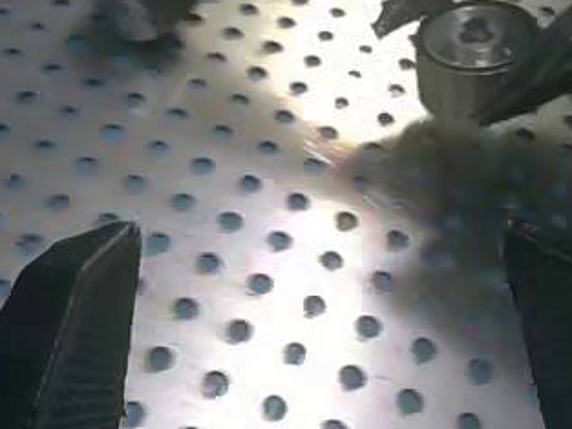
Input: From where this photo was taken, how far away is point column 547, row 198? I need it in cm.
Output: Roughly 22.7 centimeters.
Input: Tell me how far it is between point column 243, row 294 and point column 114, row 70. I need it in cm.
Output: I'd say 9.2 centimeters.
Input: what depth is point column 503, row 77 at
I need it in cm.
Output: I'd estimate 19.9 centimeters.
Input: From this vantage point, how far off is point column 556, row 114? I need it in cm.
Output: I'd estimate 25.1 centimeters.
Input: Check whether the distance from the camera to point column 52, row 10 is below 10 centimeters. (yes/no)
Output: No
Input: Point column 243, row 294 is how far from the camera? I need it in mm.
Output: Around 191 millimeters.
